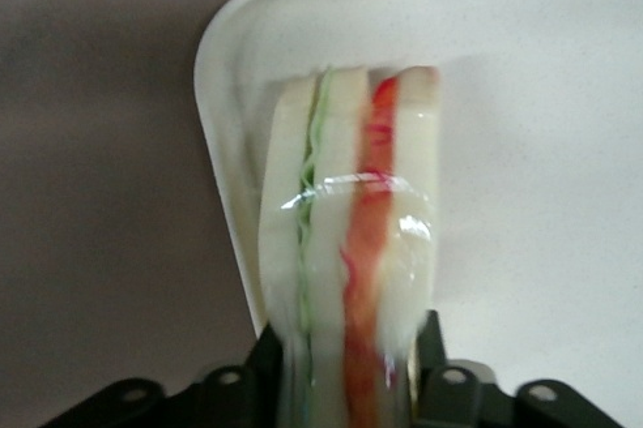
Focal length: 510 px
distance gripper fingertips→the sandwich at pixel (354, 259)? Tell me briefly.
Roughly 4.6 cm.
